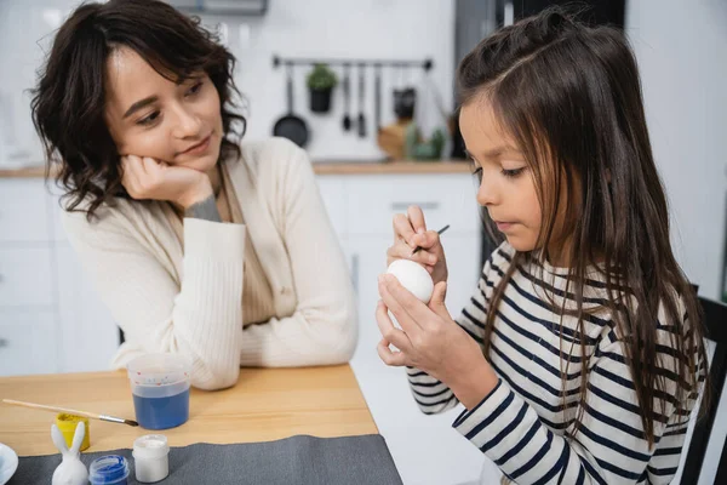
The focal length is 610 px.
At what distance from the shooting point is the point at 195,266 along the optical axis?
3.57 ft

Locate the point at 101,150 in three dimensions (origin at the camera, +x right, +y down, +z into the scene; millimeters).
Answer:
(-518, -181, 1213)

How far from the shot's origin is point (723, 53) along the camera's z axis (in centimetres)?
255

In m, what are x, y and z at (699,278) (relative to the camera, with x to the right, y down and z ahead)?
(1.44, 0.15, 2.63)

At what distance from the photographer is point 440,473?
160 cm

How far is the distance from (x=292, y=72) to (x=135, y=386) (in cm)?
259

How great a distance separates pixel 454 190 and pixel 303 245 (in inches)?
64.4

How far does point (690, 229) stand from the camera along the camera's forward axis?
2607 mm

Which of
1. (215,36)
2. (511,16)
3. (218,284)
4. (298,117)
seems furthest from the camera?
(298,117)

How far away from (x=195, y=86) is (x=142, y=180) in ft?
0.69

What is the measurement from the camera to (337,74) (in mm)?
3236

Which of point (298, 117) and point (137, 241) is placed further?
point (298, 117)

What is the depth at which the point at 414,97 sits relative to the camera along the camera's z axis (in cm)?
321

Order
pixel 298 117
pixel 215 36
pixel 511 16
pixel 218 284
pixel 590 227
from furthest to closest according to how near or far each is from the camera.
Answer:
pixel 298 117
pixel 511 16
pixel 215 36
pixel 218 284
pixel 590 227

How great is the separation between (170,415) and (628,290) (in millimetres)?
653

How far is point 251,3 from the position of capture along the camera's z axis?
2941 millimetres

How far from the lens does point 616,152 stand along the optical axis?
0.81 meters

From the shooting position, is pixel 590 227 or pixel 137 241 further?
pixel 137 241

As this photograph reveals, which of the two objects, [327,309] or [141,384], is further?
[327,309]

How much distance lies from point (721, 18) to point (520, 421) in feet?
8.19

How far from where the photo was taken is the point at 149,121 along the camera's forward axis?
3.81ft

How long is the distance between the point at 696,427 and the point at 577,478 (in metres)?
0.29

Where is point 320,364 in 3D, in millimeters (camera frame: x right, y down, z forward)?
(-79, 222, 1120)
